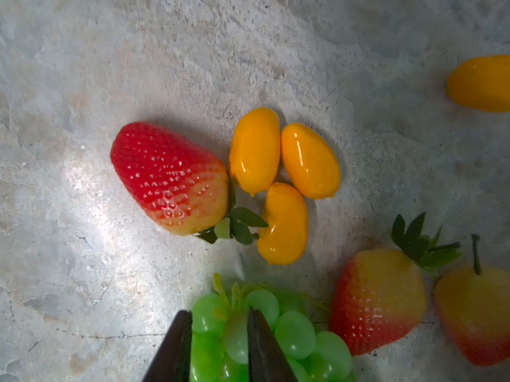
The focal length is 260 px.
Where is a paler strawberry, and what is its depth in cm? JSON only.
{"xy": [377, 300], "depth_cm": 12.3}
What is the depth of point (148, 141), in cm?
11.6
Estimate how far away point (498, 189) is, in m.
0.148
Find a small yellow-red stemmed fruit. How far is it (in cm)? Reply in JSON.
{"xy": [483, 313], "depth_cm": 12.7}
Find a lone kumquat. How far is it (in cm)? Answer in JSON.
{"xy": [495, 83], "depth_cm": 12.1}
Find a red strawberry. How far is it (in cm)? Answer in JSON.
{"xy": [169, 178], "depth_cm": 11.0}
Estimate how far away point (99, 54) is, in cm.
13.1
